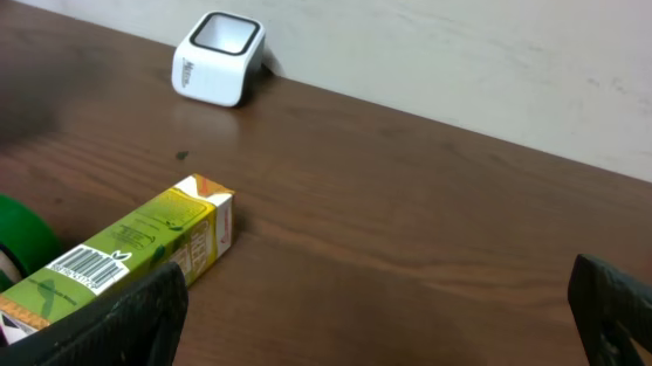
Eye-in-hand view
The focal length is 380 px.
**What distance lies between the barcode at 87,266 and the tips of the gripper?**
181 mm

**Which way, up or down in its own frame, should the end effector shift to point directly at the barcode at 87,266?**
down

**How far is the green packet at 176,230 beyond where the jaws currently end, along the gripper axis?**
118 mm

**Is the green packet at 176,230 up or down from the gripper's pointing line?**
down

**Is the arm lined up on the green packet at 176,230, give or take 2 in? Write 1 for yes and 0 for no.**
0

